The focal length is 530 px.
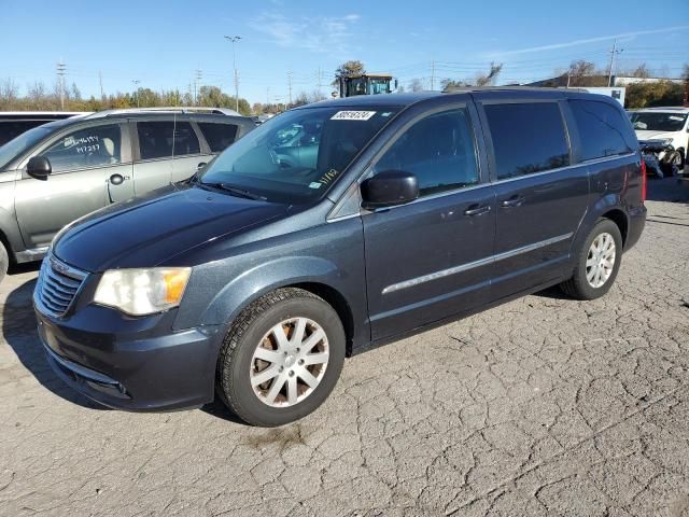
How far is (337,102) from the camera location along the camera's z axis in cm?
395

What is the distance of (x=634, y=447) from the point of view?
2742 millimetres

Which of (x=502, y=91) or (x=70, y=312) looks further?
(x=502, y=91)

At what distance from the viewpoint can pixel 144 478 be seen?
2.56 m

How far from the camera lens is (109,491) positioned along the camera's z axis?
247cm

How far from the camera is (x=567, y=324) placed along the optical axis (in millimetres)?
4336

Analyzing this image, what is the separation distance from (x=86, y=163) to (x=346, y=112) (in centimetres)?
355

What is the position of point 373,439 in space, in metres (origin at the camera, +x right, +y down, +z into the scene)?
(0.15, 0.98, 2.84)

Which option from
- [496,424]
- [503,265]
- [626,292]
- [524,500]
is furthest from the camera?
[626,292]

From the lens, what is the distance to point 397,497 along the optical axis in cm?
242

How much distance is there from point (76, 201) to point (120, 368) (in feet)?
12.2

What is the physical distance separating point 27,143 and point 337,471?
5089 millimetres

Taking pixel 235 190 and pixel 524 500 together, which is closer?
pixel 524 500

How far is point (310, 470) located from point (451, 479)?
2.25 ft

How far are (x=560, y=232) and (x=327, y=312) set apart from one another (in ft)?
7.49

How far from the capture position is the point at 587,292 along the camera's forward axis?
471 centimetres

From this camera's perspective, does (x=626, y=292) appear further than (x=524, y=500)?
Yes

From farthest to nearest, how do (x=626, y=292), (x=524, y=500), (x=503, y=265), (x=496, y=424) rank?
(x=626, y=292) > (x=503, y=265) > (x=496, y=424) > (x=524, y=500)

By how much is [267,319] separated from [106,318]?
2.56 feet

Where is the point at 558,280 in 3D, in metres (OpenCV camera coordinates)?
(1.80, 0.19, 4.45)

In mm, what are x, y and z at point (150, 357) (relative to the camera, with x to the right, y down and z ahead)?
(-932, 472, 2529)

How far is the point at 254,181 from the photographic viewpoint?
3.50 metres

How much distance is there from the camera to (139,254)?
268 cm
